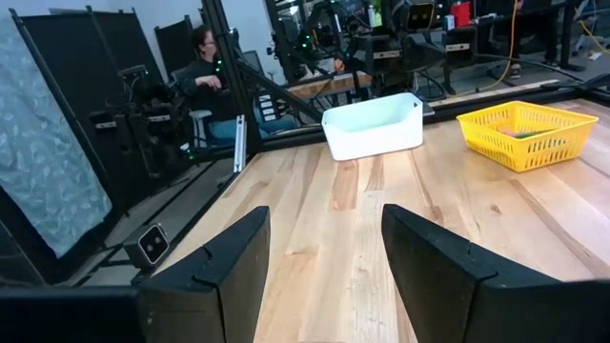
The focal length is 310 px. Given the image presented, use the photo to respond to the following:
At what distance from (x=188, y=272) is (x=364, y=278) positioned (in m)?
0.289

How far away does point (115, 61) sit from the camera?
8.958 feet

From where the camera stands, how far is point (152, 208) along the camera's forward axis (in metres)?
2.505

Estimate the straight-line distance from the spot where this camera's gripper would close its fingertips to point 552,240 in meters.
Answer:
0.315

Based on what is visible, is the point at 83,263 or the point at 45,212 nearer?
the point at 45,212

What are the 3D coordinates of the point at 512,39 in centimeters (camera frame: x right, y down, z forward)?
(225.2, -139.7, 331.1)

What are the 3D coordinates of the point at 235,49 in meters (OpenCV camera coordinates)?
(-0.158, -0.281, 0.724)

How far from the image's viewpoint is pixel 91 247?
2.210m

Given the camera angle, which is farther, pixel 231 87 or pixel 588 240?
pixel 231 87

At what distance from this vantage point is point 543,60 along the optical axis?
3.389 metres

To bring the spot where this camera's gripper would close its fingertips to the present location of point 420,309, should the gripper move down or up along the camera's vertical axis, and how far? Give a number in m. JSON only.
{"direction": "down", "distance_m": 0.022}

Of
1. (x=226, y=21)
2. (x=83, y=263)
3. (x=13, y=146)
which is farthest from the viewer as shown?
(x=83, y=263)

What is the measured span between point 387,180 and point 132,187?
105.13 inches

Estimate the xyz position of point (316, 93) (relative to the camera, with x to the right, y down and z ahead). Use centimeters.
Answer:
(7.4, -41.8, 172.4)

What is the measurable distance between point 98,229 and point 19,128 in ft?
2.726

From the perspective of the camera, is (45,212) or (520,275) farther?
(45,212)

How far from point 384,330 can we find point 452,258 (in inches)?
8.95

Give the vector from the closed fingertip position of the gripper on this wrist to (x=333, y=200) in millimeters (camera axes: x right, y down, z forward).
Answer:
(36, 31, 382)

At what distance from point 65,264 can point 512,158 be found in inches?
99.75

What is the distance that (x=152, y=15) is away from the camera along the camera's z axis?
10.203 feet

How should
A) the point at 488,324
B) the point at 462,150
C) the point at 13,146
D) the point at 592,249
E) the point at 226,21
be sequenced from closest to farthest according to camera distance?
the point at 488,324 < the point at 592,249 < the point at 462,150 < the point at 226,21 < the point at 13,146

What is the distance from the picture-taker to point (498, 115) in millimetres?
549

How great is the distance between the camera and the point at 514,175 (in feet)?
1.415

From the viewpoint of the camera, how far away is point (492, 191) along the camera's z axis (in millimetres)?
412

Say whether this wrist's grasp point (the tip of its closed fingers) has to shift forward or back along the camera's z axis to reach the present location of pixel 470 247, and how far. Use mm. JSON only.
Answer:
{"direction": "back", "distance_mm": 34}

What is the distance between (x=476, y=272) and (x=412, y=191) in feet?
1.370

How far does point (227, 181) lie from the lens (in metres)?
0.683
